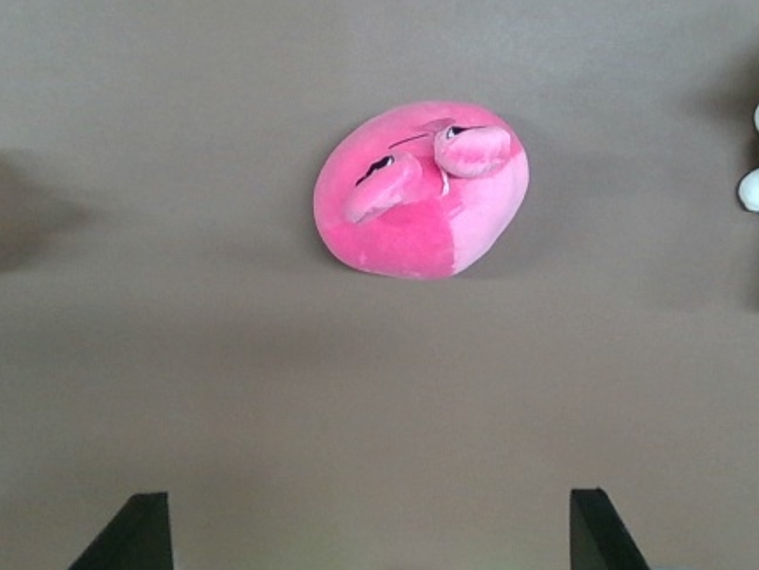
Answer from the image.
Query: How far does the pink toy at 425,185 lie from the point of view of this shot?
Result: Around 51.0cm
Query: is the pink toy at 425,185 thinner than 8.7cm across
Reply YES or NO.
Result: NO
